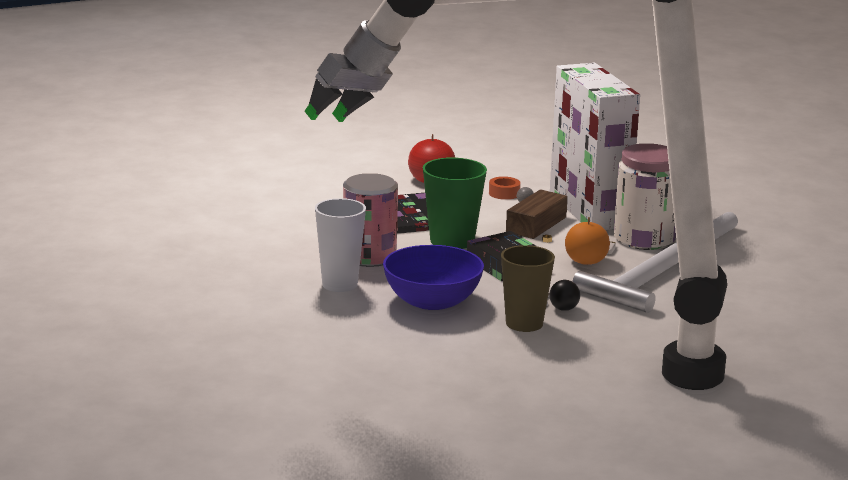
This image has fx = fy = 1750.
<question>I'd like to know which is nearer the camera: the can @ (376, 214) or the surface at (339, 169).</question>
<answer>the can @ (376, 214)</answer>
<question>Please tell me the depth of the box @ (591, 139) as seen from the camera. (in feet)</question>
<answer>~8.1 feet</answer>
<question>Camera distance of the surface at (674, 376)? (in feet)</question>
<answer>~6.7 feet</answer>
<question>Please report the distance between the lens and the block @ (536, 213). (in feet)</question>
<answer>~8.1 feet</answer>
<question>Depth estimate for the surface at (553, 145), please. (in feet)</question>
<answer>~8.5 feet</answer>
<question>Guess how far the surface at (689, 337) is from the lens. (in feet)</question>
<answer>~6.7 feet</answer>
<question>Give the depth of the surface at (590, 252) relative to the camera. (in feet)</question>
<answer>~7.7 feet</answer>
